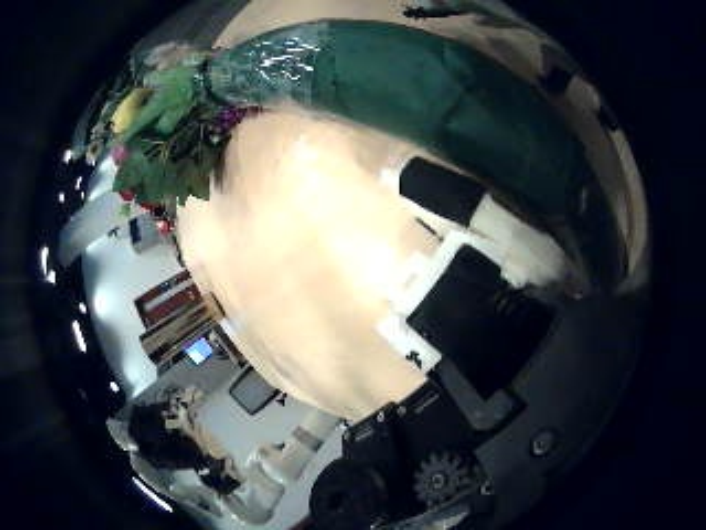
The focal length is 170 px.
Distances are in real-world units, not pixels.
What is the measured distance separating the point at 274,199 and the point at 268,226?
0.100 feet

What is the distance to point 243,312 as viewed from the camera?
12.15 inches

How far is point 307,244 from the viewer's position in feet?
0.441

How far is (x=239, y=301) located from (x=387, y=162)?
1.134ft

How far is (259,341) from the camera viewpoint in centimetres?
33.9

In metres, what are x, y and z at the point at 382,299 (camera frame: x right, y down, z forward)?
(0.026, 0.027, 0.119)

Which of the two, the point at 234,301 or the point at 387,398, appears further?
the point at 234,301

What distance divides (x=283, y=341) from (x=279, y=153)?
0.862ft

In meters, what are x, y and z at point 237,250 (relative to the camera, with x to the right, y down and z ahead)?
(-0.155, -0.015, 0.213)

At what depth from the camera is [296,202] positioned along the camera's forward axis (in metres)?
0.123

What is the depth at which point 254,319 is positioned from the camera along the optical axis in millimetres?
285

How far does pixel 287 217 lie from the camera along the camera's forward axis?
0.440 feet

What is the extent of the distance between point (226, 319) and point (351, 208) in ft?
1.936

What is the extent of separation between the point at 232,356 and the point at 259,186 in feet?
5.528

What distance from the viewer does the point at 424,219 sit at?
84 mm

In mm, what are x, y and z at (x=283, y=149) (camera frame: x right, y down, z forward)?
(-48, -85, 109)

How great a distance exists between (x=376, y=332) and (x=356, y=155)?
0.132 metres

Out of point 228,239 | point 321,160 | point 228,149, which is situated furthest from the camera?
point 228,239

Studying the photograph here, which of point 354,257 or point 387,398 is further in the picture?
point 387,398

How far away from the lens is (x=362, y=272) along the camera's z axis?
11.8 centimetres

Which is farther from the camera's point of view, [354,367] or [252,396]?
[252,396]

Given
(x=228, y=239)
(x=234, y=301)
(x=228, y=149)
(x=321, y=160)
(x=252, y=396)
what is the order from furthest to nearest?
(x=252, y=396), (x=234, y=301), (x=228, y=239), (x=228, y=149), (x=321, y=160)

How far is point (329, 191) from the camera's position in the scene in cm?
10.5
